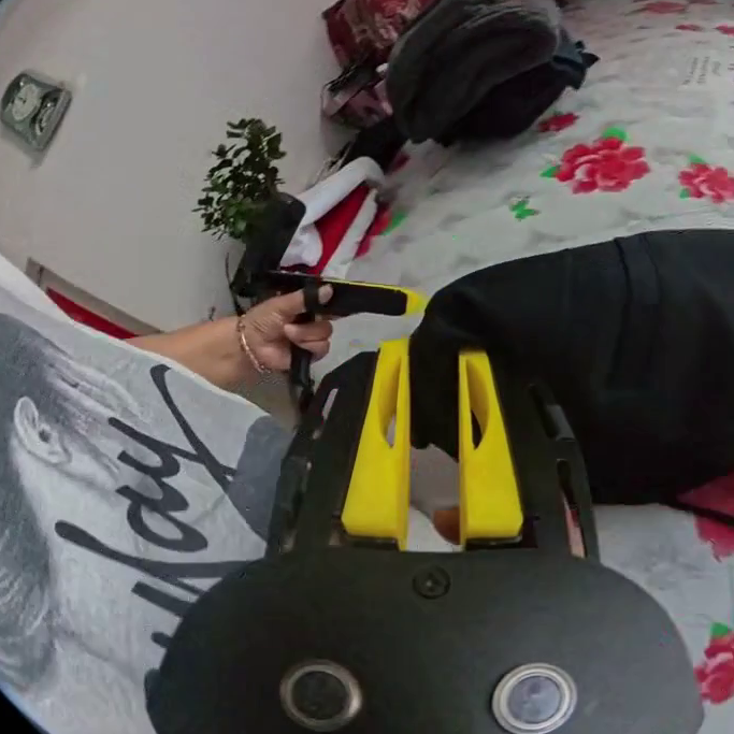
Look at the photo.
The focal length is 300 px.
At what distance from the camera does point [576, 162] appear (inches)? ~12.6 in
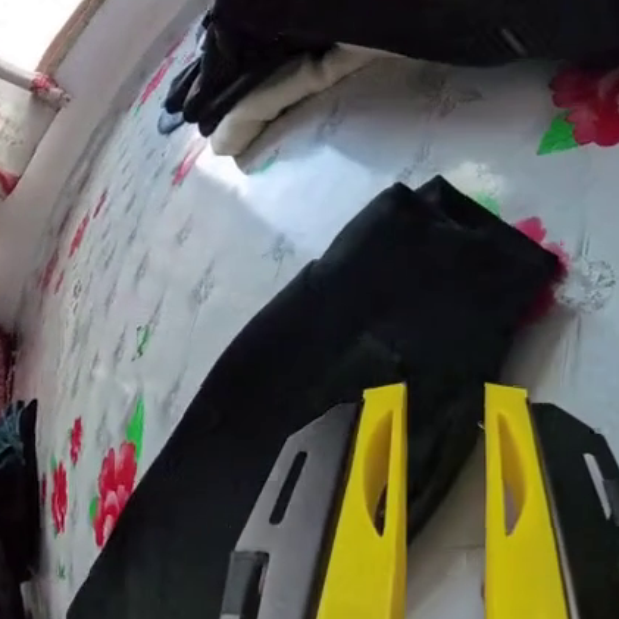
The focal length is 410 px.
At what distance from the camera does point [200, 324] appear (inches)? ~16.4 in
